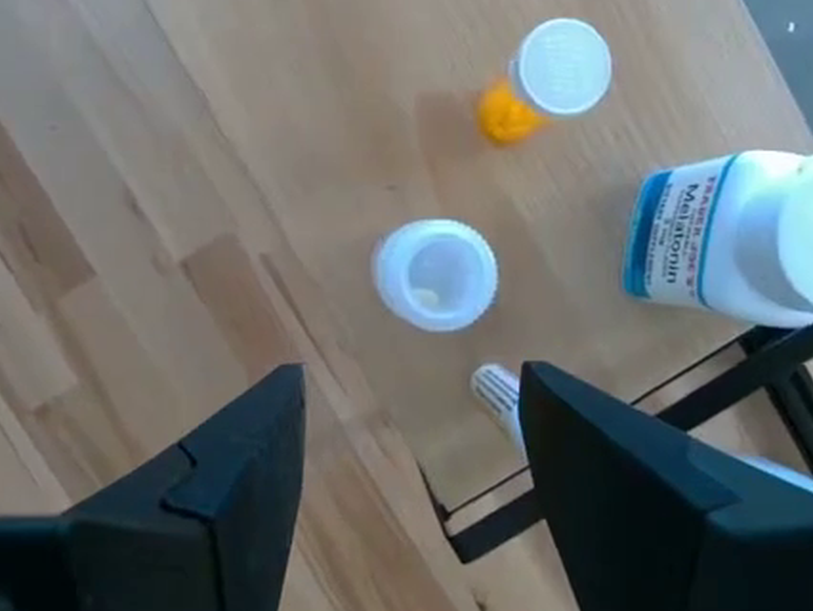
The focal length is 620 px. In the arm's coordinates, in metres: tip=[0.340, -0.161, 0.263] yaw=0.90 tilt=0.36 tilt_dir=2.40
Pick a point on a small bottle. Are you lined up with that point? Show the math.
Small bottle: pixel (556, 83)
Spot straight below the gripper: (382, 329)
Gap right in the picture ≈ 0.044 m
Gap up in the picture ≈ 0.073 m
Picture right, in the arm's axes = (cos(yaw), sin(yaw)) = (cos(0.90), sin(0.90)) = (0.622, 0.783)
Picture up, in the arm's axes = (-sin(yaw), cos(yaw)) = (-0.783, 0.622)
Move = gap right · picture right + gap up · picture up = 0.044 · (0.622, 0.783) + 0.073 · (-0.783, 0.622) = (-0.030, 0.080) m
Goal = tip + move = (0.340, -0.161) + (-0.030, 0.080) = (0.310, -0.081) m
Distance to move = √((-0.030)² + 0.080²) = 0.085 m
Lined up (within 0.02 m)? 0.085 ≥ 0.02, so no
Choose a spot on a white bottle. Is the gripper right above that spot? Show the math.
White bottle: pixel (777, 239)
Spot straight below the gripper: (382, 329)
Gap right in the picture ≈ 0.094 m
Gap up in the picture ≈ 0.030 m
Picture right, in the arm's axes = (cos(yaw), sin(yaw)) = (cos(0.90), sin(0.90)) = (0.622, 0.783)
Picture up, in the arm's axes = (-sin(yaw), cos(yaw)) = (-0.783, 0.622)
Move = gap right · picture right + gap up · picture up = 0.094 · (0.622, 0.783) + 0.030 · (-0.783, 0.622) = (0.035, 0.092) m
Goal = tip + move = (0.340, -0.161) + (0.035, 0.092) = (0.375, -0.069) m
Distance to move = √(0.035² + 0.092²) = 0.098 m
Lined up (within 0.02 m)? 0.098 ≥ 0.02, so no
